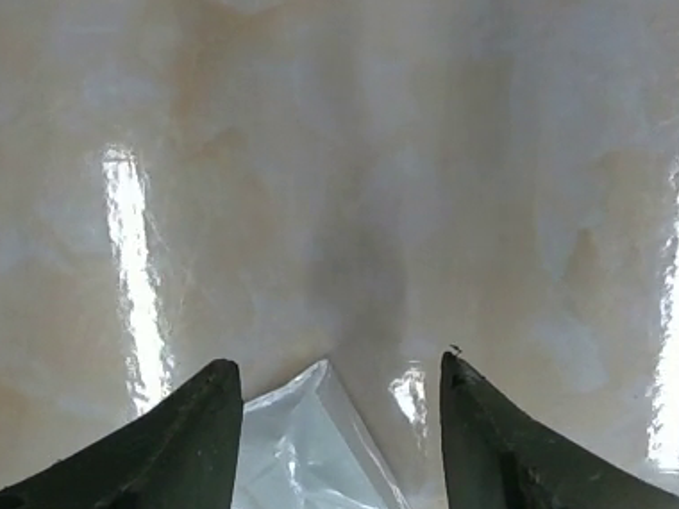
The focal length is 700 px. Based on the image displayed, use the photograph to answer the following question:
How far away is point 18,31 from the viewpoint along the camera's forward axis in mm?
166

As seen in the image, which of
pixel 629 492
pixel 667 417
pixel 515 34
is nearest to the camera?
pixel 629 492

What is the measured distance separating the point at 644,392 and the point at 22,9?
0.177 metres

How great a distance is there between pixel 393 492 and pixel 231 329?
6.4cm

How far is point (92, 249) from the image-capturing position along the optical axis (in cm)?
18.0

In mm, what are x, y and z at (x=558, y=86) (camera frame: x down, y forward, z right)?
(-37, 157, 49)

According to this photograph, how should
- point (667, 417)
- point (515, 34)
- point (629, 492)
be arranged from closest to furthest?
point (629, 492) → point (515, 34) → point (667, 417)

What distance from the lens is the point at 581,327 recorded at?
0.172 m

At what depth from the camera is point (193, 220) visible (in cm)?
17.5

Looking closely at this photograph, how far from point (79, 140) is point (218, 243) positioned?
1.67 inches

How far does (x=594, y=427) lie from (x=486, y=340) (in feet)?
0.122

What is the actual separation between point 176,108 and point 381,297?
68 mm

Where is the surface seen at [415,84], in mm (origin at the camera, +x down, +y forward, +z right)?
(-38, 160, 17)

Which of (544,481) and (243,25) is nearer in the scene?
(544,481)

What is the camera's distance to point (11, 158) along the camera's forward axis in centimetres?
17.5

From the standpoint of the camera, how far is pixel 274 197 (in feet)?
0.560

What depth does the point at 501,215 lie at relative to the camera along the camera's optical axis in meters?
0.166

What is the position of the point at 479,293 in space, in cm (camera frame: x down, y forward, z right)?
(1.0, 17.2, 3.4)

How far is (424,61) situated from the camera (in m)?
0.158

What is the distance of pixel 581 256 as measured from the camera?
167mm

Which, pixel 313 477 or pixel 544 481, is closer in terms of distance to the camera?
pixel 544 481
